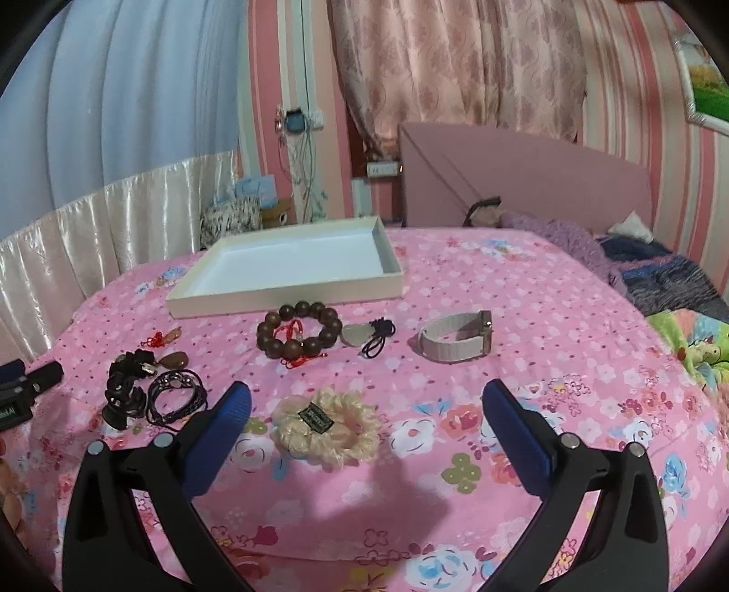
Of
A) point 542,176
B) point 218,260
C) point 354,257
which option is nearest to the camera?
point 354,257

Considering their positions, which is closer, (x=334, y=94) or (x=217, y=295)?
(x=217, y=295)

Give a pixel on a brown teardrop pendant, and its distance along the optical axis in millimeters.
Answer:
(176,360), 261 millimeters

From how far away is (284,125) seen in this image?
109.5cm

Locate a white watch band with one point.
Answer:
[456, 342]

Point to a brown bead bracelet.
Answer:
(299,335)

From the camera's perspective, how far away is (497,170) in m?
1.152

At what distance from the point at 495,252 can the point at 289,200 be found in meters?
1.099

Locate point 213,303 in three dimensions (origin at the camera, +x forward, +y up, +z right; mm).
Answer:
(332, -6, -199)

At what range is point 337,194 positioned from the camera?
4.279 ft

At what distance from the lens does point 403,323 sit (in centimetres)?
30.9

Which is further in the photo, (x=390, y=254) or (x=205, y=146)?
(x=205, y=146)

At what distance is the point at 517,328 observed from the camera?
0.906 feet

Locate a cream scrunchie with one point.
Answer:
[326, 426]

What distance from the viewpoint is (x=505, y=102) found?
3.371 ft

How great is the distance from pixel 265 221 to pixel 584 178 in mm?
1744

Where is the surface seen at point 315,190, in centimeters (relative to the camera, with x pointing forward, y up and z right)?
(128.5, 53.0, -24.1)

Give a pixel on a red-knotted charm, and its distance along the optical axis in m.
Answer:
[160,341], 0.294 m

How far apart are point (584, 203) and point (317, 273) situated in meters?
1.655

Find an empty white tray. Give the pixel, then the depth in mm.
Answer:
(292, 262), 462 mm

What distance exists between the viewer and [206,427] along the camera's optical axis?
0.072 meters

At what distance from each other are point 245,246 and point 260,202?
0.681 metres

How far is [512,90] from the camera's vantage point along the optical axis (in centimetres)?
98.4
